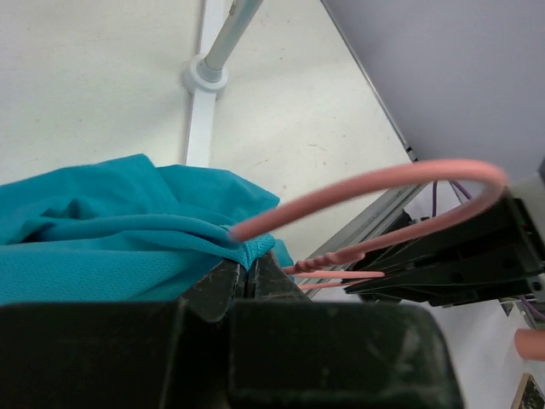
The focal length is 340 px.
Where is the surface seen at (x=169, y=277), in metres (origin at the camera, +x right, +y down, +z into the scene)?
(-0.057, 0.041, 0.199)

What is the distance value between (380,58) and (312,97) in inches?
9.51

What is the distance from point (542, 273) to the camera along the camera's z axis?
21.2 cm

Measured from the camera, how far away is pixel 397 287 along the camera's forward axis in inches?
10.52

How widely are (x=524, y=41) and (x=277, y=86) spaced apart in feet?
1.366

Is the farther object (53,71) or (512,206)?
(53,71)

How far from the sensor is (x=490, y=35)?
57.2 cm

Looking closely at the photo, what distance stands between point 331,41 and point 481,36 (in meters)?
0.263

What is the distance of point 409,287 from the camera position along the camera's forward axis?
0.848ft

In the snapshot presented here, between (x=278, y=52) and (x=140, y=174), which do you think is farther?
(x=278, y=52)

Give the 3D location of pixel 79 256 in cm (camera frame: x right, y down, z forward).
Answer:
(-11.2, 2.9, 19.9)

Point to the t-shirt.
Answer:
(111, 230)

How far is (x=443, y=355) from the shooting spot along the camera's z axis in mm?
32

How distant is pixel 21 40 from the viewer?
0.364 meters

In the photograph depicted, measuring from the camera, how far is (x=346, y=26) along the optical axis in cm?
73.2

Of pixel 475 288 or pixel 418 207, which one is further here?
pixel 418 207

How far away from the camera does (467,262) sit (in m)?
0.228
